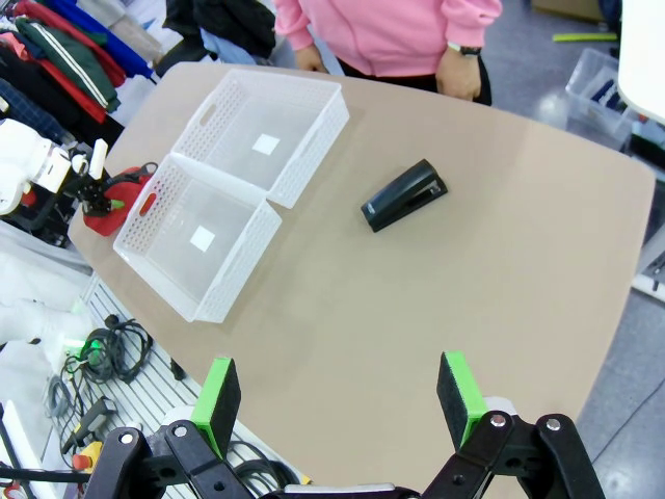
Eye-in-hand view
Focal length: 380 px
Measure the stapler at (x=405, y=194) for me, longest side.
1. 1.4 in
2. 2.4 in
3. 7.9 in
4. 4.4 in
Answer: 4
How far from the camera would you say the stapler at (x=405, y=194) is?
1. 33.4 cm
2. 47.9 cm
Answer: 2
